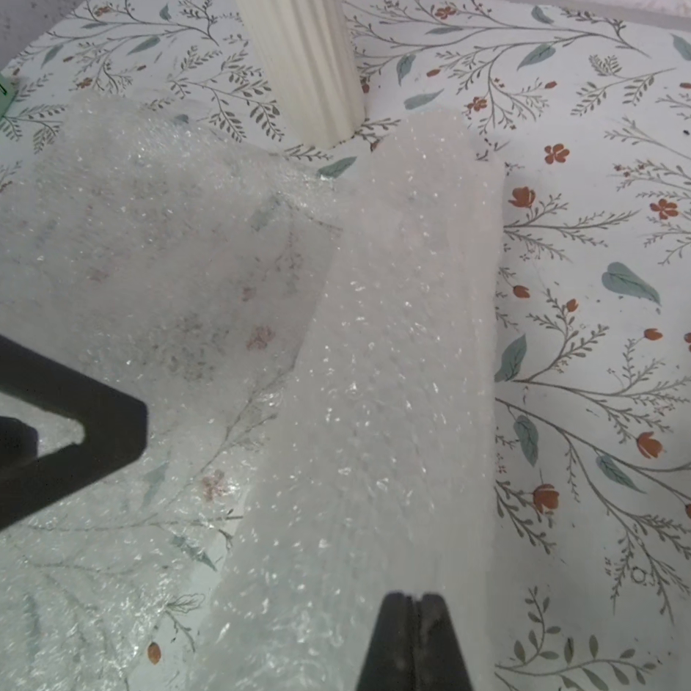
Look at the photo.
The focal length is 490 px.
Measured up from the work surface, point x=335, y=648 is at 78 millimeters.
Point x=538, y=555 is 0 millimeters above the work surface.
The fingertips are 127 millimeters off the work surface.
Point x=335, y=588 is 79 millimeters above the work surface.
